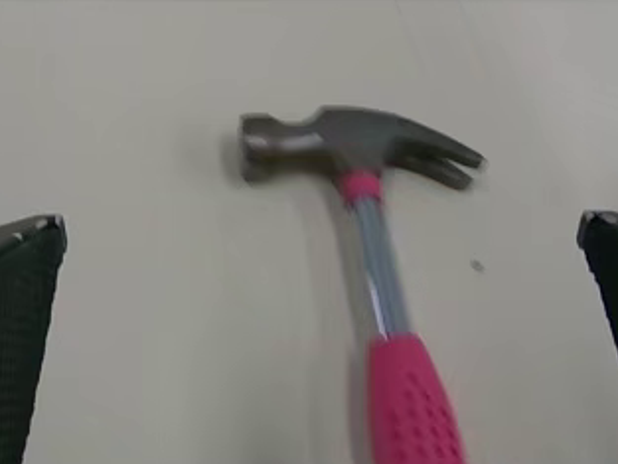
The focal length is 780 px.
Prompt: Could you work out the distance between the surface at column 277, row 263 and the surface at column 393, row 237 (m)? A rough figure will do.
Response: Roughly 0.04 meters

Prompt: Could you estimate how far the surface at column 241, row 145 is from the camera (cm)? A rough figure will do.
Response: Roughly 23 centimeters

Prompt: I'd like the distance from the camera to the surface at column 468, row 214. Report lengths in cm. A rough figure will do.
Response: Roughly 23 centimeters

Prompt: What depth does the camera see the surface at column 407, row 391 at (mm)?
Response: Roughly 189 millimeters

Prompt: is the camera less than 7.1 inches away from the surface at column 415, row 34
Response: Nope

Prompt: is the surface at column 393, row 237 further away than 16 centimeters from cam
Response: Yep

